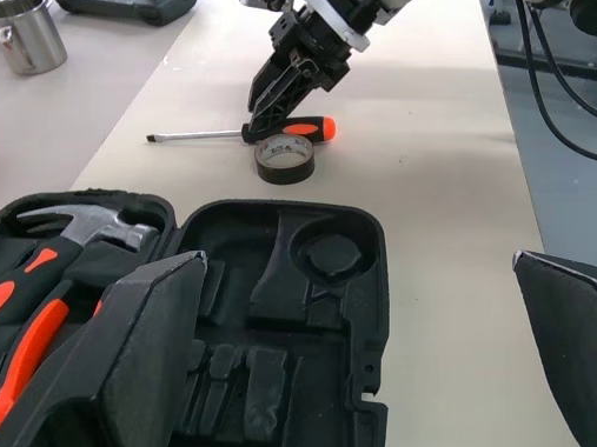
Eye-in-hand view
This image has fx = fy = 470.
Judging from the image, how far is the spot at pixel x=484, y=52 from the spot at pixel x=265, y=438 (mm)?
492

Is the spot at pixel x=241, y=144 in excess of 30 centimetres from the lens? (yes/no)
Yes.

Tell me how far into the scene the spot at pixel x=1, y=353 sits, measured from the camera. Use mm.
272

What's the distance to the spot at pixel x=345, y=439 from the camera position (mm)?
225

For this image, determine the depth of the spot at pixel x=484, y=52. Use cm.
53.3

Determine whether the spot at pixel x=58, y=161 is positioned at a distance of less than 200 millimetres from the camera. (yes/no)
No.

